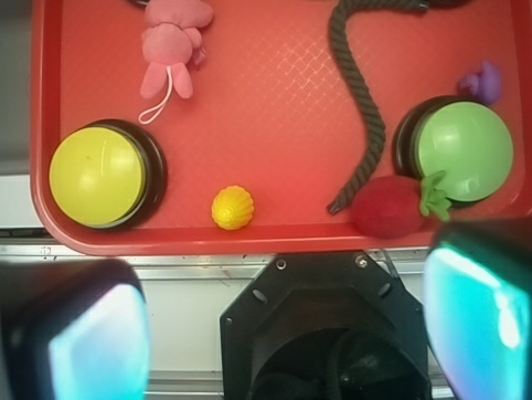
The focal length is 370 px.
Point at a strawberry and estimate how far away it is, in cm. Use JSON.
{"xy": [390, 207], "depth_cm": 24.5}
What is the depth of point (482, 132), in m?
0.26
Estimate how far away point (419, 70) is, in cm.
29.5
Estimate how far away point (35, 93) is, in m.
0.28
